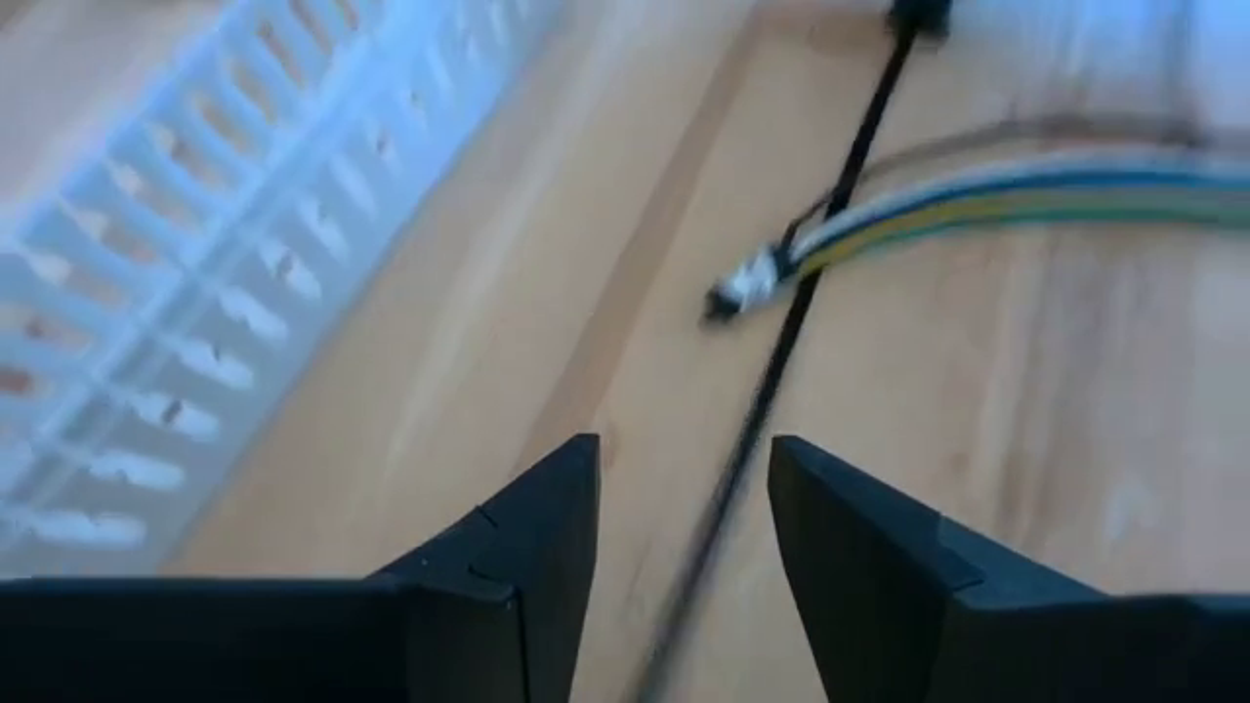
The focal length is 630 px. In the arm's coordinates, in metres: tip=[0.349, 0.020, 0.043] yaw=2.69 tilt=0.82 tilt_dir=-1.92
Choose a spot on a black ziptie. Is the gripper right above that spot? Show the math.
Black ziptie: at (717, 506)
Where the gripper would land: (694, 523)
Error right in the image ≈ 0.005 m
Error up in the image ≈ 0.004 m
Image right, in the arm's axes = (cos(yaw), sin(yaw)) = (cos(2.69), sin(2.69)) = (-0.900, 0.436)
Image up, in the arm's axes = (-sin(yaw), cos(yaw)) = (-0.436, -0.900)
Move = error right * image right + error up * image up = 0.005 * (-0.900, 0.436) + 0.004 * (-0.436, -0.900) = (-0.006, -0.001) m
Goal = tip + move = (0.349, 0.020) + (-0.006, -0.001) = (0.343, 0.019) m
Distance to move = sqrt((-0.006)^2 + (-0.001)^2) = 0.006 m
Lined up (within 0.02 m)? 0.006 < 0.02, so yes
